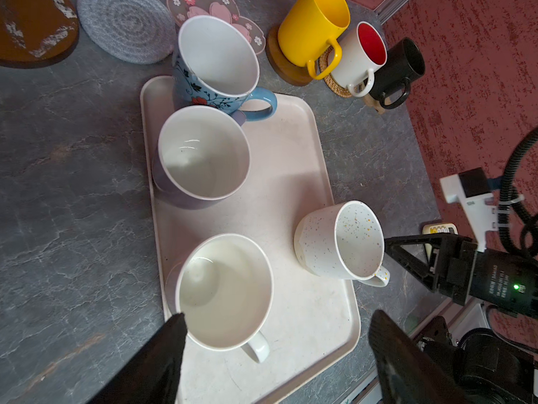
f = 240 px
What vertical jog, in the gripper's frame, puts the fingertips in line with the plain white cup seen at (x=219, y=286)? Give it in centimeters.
down 13.5
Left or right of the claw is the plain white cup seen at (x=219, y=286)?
left
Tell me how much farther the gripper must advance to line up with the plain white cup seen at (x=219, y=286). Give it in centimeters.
14.0
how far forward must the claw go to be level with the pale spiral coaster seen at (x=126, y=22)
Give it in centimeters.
28.7
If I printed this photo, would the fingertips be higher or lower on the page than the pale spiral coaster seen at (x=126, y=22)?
lower
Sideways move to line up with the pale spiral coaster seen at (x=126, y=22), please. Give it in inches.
left 7.3
